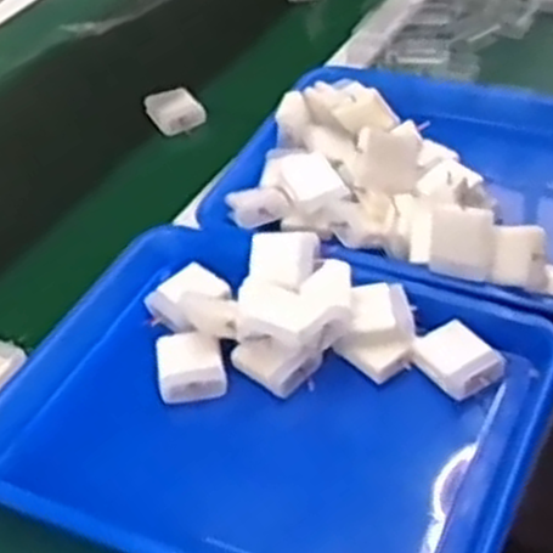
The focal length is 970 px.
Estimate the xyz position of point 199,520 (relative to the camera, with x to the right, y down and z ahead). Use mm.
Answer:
(-43, 140, 582)

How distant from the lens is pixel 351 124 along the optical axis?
30.79 inches

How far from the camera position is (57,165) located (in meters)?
1.570

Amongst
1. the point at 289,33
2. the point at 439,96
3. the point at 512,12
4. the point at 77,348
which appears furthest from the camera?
the point at 289,33

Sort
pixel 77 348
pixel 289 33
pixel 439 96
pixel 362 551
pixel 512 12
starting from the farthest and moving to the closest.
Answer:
pixel 289 33
pixel 512 12
pixel 439 96
pixel 77 348
pixel 362 551

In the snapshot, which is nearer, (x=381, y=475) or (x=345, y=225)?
(x=381, y=475)

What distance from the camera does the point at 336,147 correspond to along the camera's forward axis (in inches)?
30.84

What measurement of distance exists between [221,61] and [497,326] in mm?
1065

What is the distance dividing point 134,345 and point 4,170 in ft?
3.047

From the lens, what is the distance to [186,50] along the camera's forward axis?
5.210ft

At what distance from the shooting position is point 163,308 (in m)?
0.686

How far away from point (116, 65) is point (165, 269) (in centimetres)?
92.0

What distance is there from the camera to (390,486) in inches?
23.83

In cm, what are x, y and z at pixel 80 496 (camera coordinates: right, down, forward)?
(-11.3, 12.7, 59.2)

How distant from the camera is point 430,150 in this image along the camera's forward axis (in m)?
0.764

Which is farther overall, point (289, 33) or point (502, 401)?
point (289, 33)

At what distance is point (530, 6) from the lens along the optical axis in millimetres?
935

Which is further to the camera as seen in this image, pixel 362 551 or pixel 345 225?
pixel 345 225

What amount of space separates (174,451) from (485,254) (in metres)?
0.238

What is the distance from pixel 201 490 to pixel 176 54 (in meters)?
1.114

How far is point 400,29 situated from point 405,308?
0.400 meters

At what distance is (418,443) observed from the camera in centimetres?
61.8

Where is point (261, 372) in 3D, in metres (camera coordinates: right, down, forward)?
(-0.009, 0.061, 0.637)
